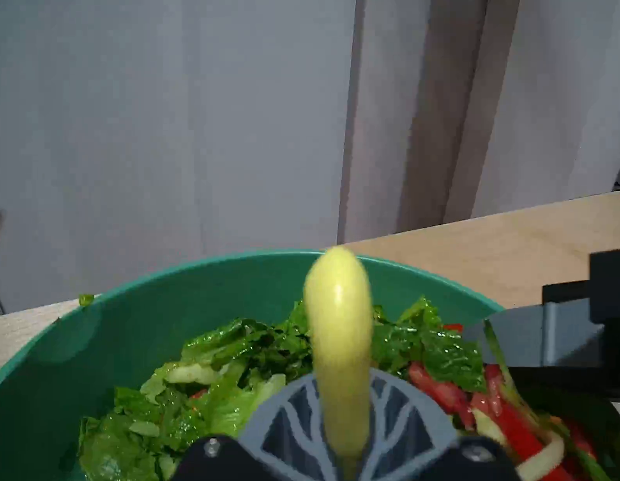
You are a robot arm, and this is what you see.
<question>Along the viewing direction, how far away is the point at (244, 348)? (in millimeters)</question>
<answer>185 millimeters</answer>
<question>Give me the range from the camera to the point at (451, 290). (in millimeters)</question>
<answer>185 millimeters</answer>
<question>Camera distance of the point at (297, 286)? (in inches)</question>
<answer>8.5 inches</answer>
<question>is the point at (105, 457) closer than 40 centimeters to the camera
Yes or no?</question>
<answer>Yes</answer>
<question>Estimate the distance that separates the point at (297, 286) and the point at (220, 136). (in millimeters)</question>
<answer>1107 millimeters</answer>
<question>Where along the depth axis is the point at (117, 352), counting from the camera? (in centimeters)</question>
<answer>17.9 centimeters</answer>
